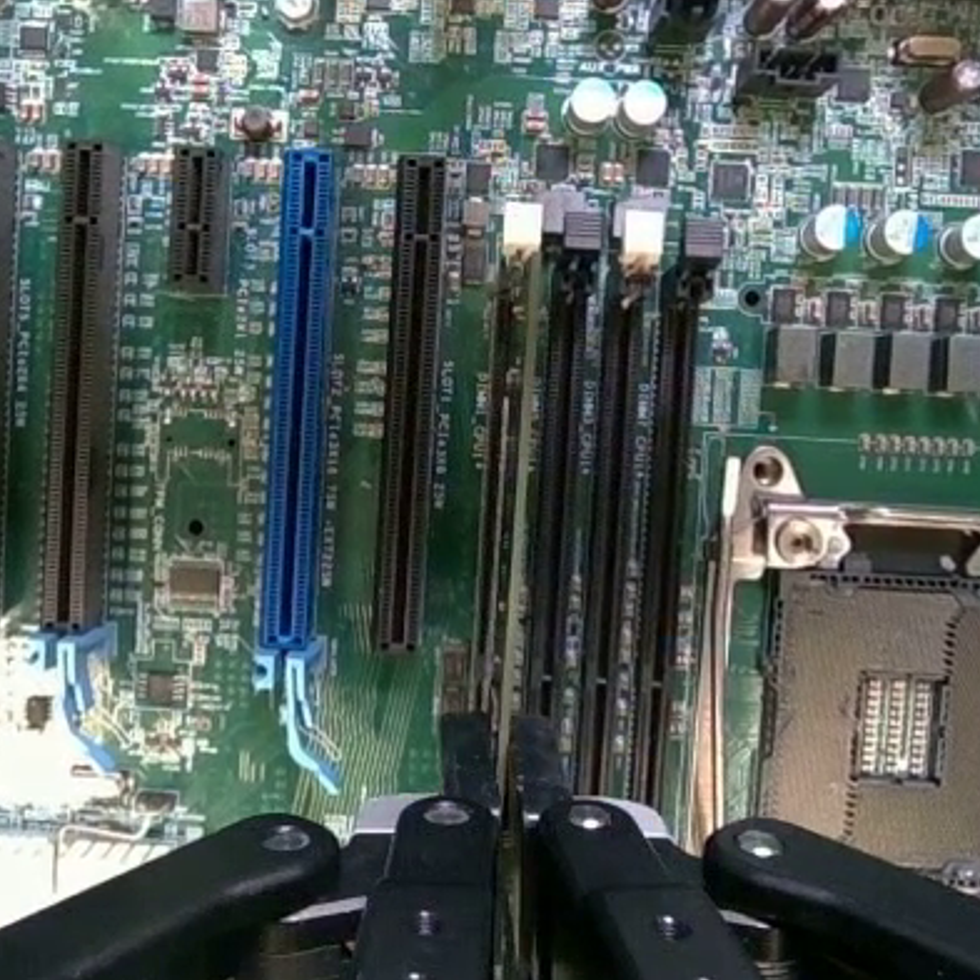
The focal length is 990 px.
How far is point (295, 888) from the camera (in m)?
0.097
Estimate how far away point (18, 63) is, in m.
0.184
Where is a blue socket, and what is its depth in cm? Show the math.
Position in the image: (297, 395)
Endpoints: (287, 652), (312, 147)
Size in the image = sqrt((312 - 287)^2 + (652 - 147)^2) = 506 px
Physical size: about 9.0 cm
Depth = focal length * physical size / size in the image = 990 * 9.0 / 506 = 17.6 cm
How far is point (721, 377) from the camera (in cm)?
18.3
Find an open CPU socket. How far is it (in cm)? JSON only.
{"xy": [916, 657], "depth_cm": 18.3}
